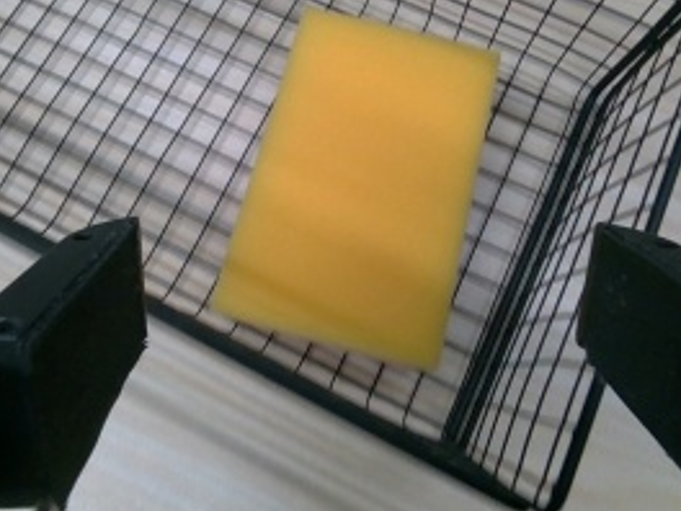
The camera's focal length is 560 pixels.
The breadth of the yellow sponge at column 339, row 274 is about seven centimetres.
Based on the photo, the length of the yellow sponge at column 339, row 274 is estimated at ten centimetres.
